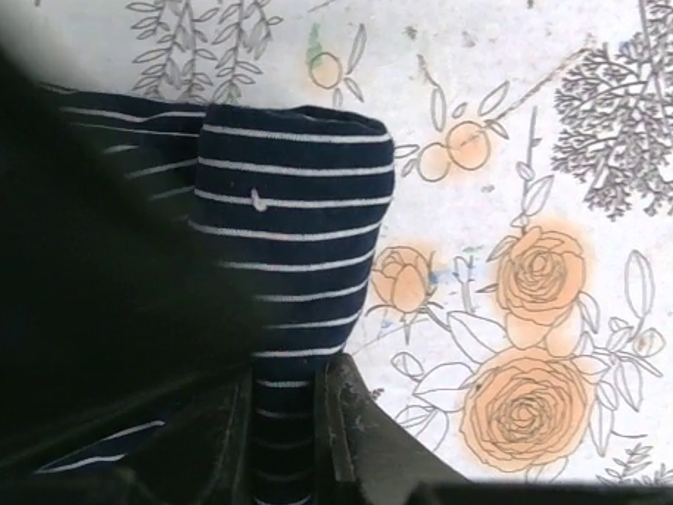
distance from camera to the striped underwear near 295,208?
12.5 centimeters.
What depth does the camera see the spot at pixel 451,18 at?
16.2 centimeters.
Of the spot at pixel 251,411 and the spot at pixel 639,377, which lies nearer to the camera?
The spot at pixel 251,411.
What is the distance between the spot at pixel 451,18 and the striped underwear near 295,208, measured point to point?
7.2 centimeters.
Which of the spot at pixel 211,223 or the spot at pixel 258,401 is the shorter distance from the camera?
The spot at pixel 258,401.
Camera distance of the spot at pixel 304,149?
12.4 centimeters.
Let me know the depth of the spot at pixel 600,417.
19.3 centimeters.
